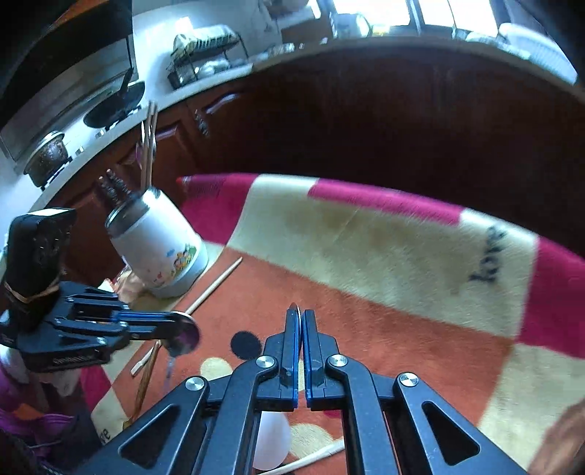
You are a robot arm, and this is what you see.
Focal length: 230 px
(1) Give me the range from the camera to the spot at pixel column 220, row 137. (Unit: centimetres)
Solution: 83.4cm
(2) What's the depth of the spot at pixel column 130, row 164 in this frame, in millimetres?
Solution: 592mm
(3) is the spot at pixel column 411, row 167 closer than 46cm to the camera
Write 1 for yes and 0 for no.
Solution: 0
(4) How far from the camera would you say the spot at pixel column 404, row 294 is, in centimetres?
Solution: 17.3cm
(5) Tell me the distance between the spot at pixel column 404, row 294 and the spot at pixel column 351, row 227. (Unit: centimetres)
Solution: 8.2cm
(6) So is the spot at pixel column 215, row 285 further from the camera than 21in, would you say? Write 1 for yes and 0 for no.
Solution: 0
